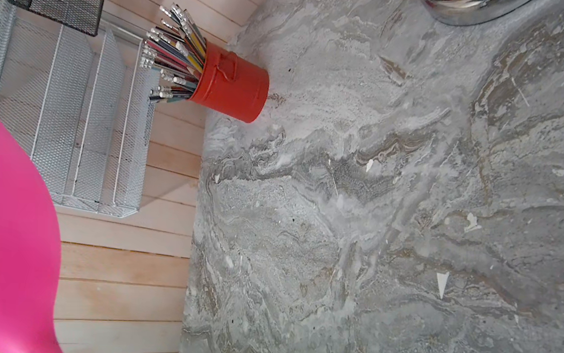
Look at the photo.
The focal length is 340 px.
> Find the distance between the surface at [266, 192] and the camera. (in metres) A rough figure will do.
The depth is 0.51 m.
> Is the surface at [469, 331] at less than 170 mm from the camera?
no
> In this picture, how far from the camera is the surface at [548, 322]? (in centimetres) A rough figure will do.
It's about 21 cm away.
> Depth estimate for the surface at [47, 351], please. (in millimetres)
Looks like 110 mm.
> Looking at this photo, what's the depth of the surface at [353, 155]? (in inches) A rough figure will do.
It's about 15 in away.
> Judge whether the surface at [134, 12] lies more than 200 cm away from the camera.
no
